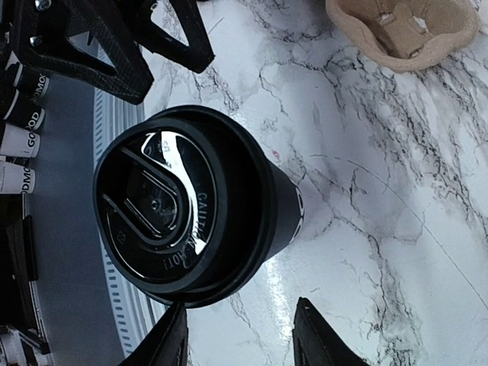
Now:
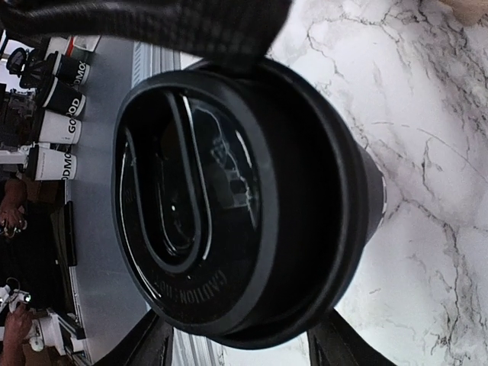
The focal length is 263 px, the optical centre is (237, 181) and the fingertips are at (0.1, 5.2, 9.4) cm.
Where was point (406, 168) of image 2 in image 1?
[337, 192]
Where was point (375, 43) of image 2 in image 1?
[316, 86]
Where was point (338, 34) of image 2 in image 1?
[285, 77]
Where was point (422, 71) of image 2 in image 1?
[354, 112]
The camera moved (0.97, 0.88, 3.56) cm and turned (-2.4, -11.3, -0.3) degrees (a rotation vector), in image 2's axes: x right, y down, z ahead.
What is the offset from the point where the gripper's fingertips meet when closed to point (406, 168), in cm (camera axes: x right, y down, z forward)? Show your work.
Match in image 1: (337, 192)
Lens distortion: too large to triangulate
Estimated depth ~ 13.3 cm
Right of the camera ~ 9.9 cm
Down from the camera ~ -0.7 cm
Offset = (right, down, depth) - fingertips = (9.9, -0.7, 13.3) - (0.1, 5.2, 9.4) = (9.8, -5.9, 3.9) cm
Would closing now pinch that exact spot? no
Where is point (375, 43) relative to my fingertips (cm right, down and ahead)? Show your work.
Match in image 1: (316, 86)
Lens distortion: too large to triangulate
Estimated depth ~ 14.7 cm
Right of the camera ~ 9.5 cm
Down from the camera ~ -9.5 cm
Offset = (right, down, depth) - fingertips = (9.5, -9.5, 14.7) - (0.1, 5.2, 9.4) = (9.4, -14.7, 5.3) cm
Would closing now pinch that exact spot? no
